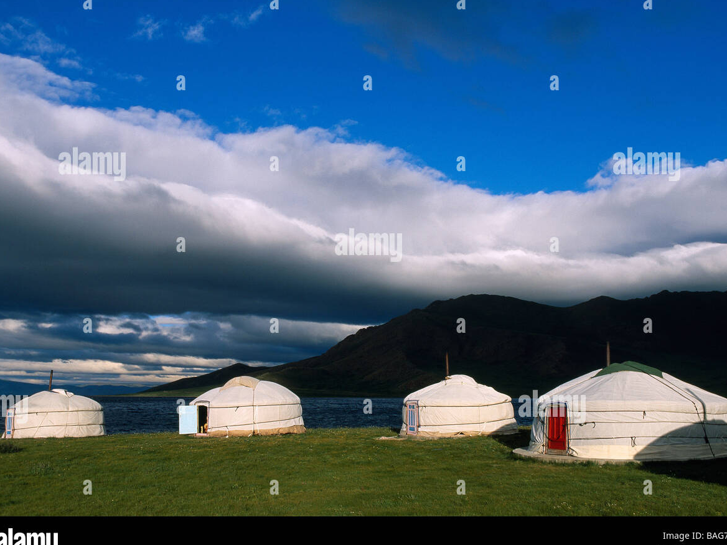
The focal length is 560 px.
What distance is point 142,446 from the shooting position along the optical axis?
24.4 metres

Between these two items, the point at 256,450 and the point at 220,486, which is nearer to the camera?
the point at 220,486

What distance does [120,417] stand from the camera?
256 ft

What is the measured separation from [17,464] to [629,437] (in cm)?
2014

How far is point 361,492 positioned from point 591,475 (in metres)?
6.42

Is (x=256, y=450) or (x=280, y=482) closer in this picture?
(x=280, y=482)

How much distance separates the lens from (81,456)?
805 inches

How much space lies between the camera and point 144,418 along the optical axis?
3000 inches

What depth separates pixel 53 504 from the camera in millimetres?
12504

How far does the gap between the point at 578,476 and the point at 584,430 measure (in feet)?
12.1

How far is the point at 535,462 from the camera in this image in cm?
1786

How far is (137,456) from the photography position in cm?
2033

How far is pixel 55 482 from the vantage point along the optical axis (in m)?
15.2

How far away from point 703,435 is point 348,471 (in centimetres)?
1160

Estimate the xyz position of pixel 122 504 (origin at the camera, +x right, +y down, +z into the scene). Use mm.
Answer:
(-5371, 5172, 12451)

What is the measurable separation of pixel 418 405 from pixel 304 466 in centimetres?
1173

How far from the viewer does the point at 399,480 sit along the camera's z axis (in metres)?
15.3

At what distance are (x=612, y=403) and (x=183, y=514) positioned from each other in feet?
44.9

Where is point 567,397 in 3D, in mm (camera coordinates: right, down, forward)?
(7084, 4368, 19295)
